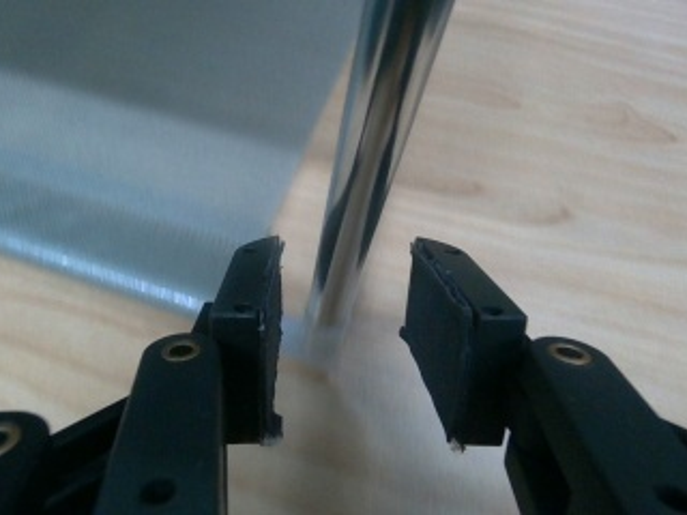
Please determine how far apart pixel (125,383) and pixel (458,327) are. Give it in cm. That's roughly 9.7 centimetres.
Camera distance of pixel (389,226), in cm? The depth is 16.7 centimetres.
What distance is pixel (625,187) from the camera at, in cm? About 19.4 centimetres from the camera.
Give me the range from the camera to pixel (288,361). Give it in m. Close to 0.136 metres.
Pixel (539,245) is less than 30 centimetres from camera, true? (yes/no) Yes
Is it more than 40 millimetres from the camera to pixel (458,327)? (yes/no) Yes
